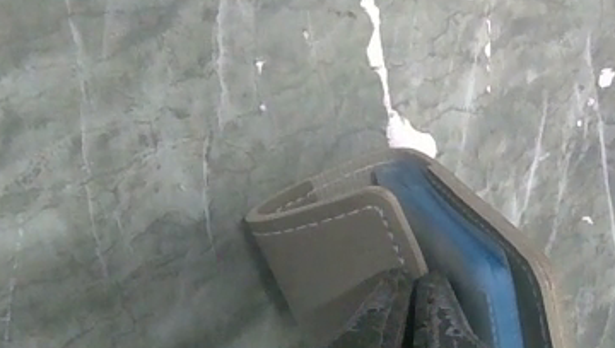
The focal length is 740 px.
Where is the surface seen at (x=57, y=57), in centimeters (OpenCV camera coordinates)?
(-4.6, -2.2, 15.1)

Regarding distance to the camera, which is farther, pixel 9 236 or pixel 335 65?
pixel 335 65

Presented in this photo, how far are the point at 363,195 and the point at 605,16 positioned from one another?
12.2 centimetres

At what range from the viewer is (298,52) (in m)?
0.174

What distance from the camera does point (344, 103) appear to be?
0.595 ft

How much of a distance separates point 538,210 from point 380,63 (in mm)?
73

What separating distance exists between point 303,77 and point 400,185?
0.035 meters

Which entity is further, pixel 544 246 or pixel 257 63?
pixel 544 246

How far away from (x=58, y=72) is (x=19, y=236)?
3.2 cm

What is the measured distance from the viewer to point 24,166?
0.151m

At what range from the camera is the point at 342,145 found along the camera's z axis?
18.3 centimetres

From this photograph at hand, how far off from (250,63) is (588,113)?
0.114 meters

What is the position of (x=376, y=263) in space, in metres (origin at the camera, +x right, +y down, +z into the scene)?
(0.015, 0.019, 0.154)

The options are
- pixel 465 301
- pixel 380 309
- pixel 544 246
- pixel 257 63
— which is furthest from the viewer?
pixel 544 246

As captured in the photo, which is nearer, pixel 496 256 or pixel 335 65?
pixel 496 256

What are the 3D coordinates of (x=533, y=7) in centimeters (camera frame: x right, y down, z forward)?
(6.5, -4.8, 20.6)

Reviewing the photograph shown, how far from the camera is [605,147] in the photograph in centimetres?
22.9

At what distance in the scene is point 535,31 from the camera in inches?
8.17

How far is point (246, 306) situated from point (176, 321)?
1.6 centimetres

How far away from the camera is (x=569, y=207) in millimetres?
225

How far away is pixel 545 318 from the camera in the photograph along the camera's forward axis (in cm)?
14.3

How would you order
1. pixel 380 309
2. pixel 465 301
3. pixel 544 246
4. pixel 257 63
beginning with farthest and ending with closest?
pixel 544 246 → pixel 257 63 → pixel 465 301 → pixel 380 309

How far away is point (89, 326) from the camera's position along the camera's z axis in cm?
16.1
